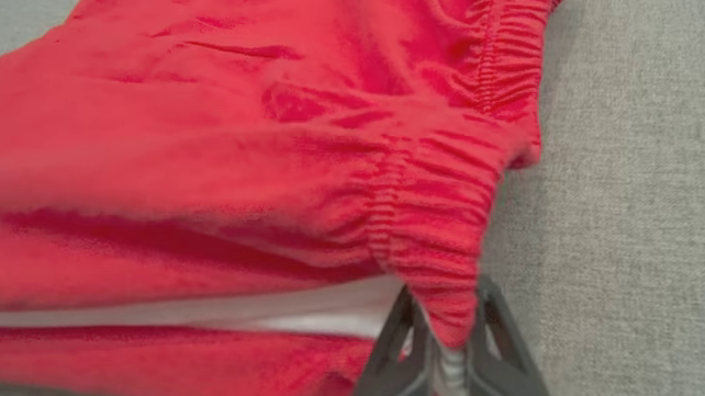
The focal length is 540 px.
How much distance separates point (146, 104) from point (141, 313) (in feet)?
0.31

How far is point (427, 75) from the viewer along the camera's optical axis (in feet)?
0.51

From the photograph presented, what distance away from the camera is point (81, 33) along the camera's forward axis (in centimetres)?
25.0

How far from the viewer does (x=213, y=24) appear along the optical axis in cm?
23.0

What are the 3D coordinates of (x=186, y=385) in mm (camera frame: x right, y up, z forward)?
(-38, -44, 128)

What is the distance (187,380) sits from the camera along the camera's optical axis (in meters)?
0.13

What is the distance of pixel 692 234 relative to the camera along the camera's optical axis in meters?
0.13

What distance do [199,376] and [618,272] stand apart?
0.338 feet

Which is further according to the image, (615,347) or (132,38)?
(132,38)

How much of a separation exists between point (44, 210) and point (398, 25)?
105mm

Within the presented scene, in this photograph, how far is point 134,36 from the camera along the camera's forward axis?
0.23m

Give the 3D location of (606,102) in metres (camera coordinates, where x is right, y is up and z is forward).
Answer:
(0.080, 0.030, 0.164)

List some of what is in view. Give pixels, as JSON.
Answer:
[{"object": "waistband", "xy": [431, 216]}]

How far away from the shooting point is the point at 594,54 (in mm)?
181

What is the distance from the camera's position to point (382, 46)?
0.534 feet

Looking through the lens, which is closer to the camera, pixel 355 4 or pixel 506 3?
pixel 506 3

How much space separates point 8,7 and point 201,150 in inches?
10.73

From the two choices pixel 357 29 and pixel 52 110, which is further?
pixel 52 110
